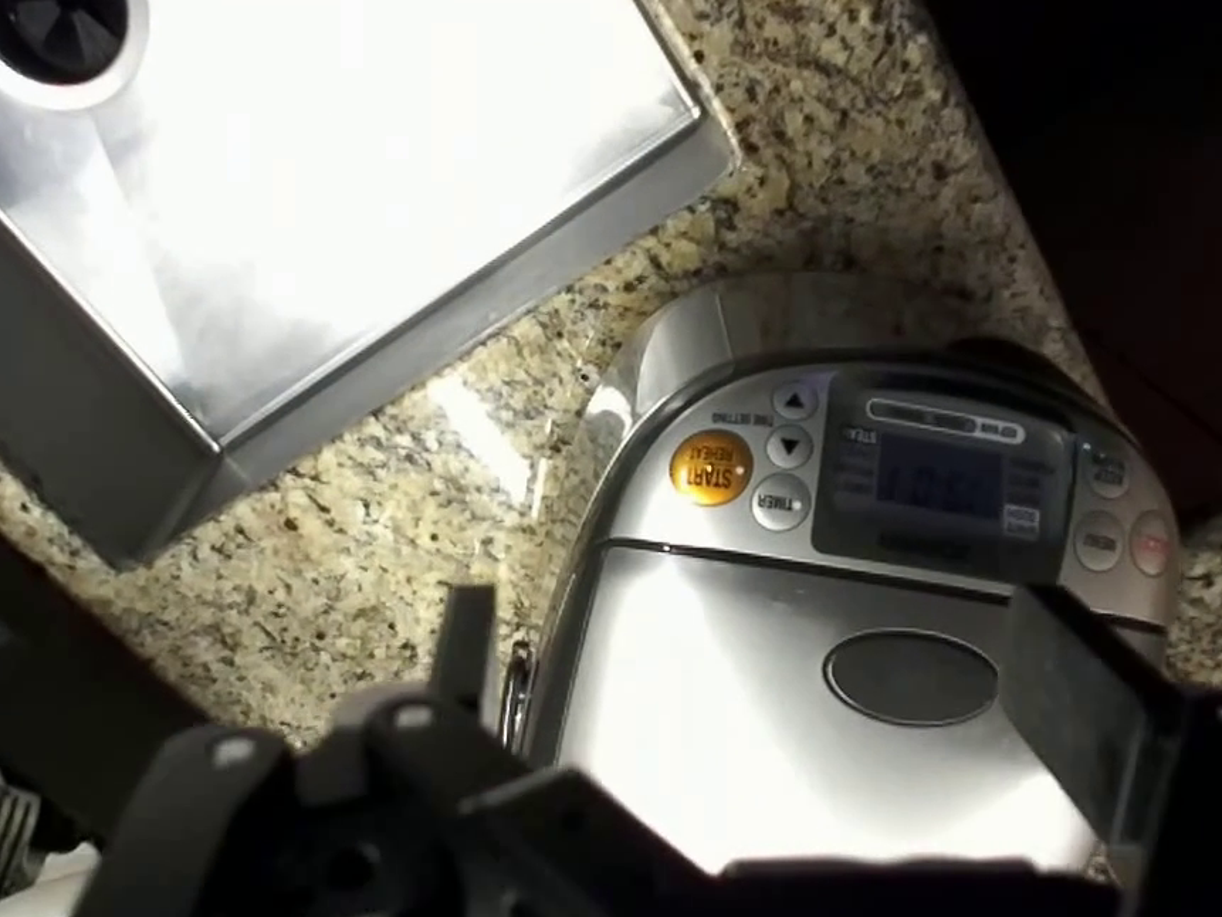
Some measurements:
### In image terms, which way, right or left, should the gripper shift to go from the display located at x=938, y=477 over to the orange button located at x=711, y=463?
left

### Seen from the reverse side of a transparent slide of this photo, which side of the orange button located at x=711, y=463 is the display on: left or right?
left

